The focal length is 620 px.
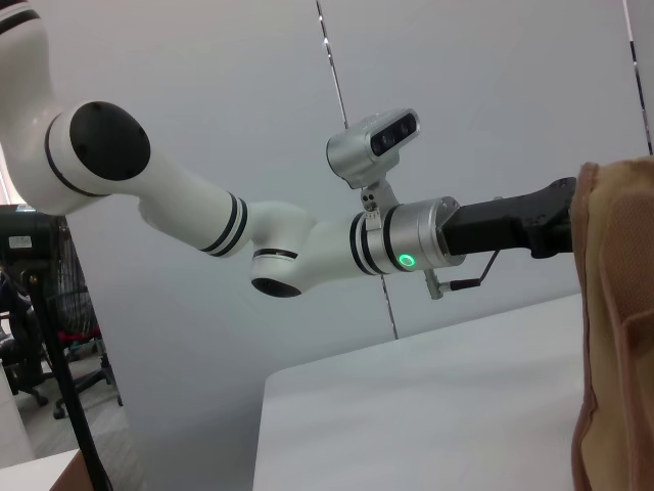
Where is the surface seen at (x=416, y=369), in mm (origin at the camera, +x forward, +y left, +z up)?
(730, -97, -145)

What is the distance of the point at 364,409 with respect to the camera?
65.4 centimetres

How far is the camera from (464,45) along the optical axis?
83.2cm

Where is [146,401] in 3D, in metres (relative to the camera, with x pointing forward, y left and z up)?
(0.884, 0.265, -0.219)

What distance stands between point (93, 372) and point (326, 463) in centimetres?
397.8

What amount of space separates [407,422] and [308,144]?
0.411 meters

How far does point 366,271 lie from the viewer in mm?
583

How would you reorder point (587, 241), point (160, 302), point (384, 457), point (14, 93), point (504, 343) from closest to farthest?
1. point (587, 241)
2. point (14, 93)
3. point (384, 457)
4. point (504, 343)
5. point (160, 302)

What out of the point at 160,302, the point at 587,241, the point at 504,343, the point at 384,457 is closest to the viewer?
the point at 587,241

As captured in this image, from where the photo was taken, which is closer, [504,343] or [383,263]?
[383,263]

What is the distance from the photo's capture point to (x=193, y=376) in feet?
2.882

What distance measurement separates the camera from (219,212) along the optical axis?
0.556 m

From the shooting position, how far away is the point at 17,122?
0.458 metres

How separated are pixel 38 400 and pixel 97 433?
96.5 cm

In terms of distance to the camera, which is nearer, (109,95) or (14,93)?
(14,93)

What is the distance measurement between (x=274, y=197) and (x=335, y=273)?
0.287 metres

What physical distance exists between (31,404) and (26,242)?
9.407 ft

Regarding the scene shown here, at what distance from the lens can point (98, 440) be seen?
3.145 metres

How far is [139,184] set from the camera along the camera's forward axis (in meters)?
0.489

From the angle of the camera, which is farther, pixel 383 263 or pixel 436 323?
pixel 436 323

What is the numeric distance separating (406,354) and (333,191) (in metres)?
0.243

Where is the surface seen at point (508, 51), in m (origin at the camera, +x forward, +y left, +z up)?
(0.833, -0.233, 0.261)

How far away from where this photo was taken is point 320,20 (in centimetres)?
82.5
